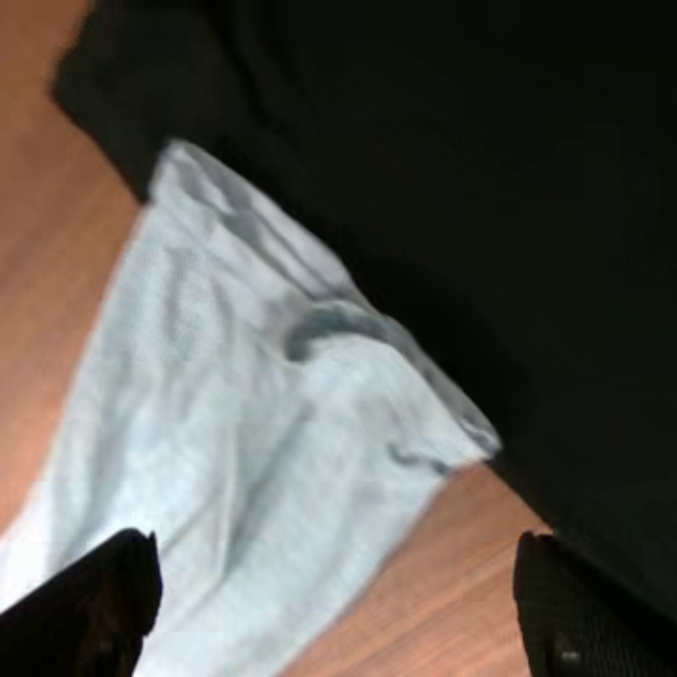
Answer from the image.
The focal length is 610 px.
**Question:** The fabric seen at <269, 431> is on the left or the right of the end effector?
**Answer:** left

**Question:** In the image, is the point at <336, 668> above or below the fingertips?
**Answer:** below

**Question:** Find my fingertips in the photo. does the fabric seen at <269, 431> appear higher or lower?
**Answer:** higher

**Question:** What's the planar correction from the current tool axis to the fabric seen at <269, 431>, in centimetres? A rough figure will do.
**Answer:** 3 cm left and 9 cm down

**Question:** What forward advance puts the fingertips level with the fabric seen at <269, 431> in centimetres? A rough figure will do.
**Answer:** 18 cm

